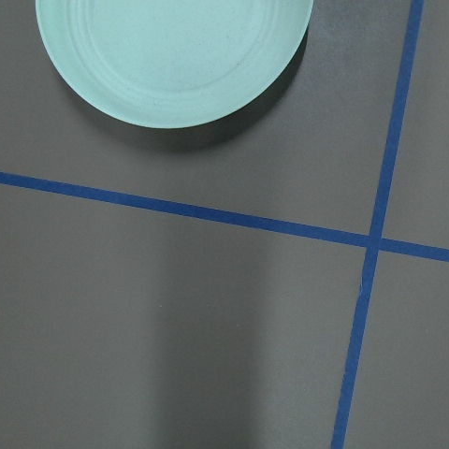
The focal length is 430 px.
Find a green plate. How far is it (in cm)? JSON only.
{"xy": [155, 63], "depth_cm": 37.4}
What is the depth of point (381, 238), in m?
0.36
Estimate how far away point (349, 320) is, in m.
0.37
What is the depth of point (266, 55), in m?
0.36
